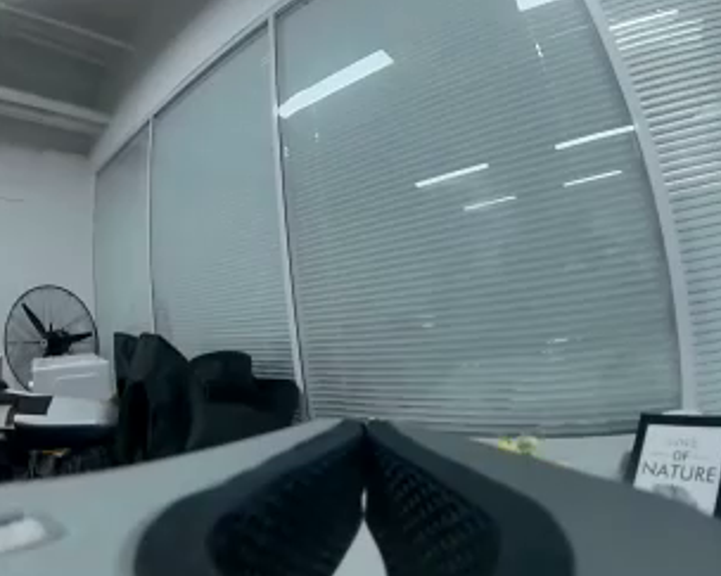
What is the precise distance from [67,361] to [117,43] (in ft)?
7.55

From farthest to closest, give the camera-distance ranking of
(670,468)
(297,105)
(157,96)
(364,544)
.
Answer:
(157,96) → (297,105) → (364,544) → (670,468)

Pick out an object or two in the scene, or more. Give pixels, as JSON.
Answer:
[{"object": "black chair", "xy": [179, 387]}]

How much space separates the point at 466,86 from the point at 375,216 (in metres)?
0.46

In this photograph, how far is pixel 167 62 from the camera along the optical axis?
1.84m

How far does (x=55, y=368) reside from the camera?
3.704 feet

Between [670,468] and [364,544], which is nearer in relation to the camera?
[670,468]

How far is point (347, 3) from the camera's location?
1.08 metres

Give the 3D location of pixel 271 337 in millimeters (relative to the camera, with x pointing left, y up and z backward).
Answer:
(326, -186, -1303)

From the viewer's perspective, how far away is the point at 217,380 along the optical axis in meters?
1.20

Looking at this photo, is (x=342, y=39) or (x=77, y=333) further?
(x=77, y=333)

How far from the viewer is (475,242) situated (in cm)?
88.5

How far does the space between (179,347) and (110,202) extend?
1.44 metres

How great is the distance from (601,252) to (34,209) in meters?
3.53

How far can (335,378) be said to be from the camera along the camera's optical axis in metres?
1.15

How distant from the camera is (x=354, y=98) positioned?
3.518ft

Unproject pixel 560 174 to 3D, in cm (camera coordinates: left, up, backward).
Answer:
(-47.9, 26.2, -75.4)

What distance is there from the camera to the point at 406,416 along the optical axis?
39.92 inches
